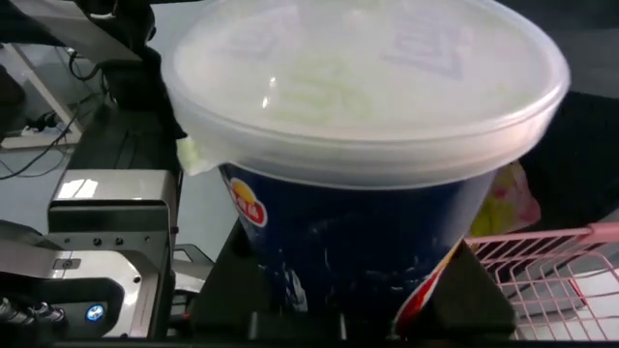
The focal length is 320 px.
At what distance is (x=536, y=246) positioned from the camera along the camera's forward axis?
333 mm

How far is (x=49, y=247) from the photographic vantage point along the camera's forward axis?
36.3 cm

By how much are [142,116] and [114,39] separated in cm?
12.0

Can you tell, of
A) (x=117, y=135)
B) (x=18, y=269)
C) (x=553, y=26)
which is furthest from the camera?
(x=117, y=135)

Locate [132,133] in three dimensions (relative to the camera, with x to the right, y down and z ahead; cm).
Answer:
(-24.9, -5.8, 45.7)

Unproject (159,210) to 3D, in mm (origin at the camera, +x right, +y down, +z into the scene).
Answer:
(-187, 46, 404)

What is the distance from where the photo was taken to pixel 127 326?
33.1cm

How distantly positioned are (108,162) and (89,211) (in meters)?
0.07

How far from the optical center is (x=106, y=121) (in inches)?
18.20

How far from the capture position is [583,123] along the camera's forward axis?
1.078ft

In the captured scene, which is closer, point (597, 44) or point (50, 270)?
point (597, 44)

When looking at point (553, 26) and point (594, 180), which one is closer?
point (553, 26)

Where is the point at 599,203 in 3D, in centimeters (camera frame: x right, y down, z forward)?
(31.4, 3.1, 33.8)

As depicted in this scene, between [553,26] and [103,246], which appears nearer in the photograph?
[553,26]

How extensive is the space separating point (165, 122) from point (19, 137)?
142.5 centimetres

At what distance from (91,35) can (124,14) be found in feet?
0.16

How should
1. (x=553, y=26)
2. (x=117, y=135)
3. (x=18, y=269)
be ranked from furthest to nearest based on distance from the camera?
(x=117, y=135) → (x=18, y=269) → (x=553, y=26)

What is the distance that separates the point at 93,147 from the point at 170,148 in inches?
3.98

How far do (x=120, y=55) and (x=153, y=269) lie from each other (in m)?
0.27

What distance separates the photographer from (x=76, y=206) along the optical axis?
1.277ft

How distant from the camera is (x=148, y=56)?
0.41m

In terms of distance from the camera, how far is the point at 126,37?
0.38 meters

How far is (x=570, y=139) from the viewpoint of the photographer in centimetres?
34.8
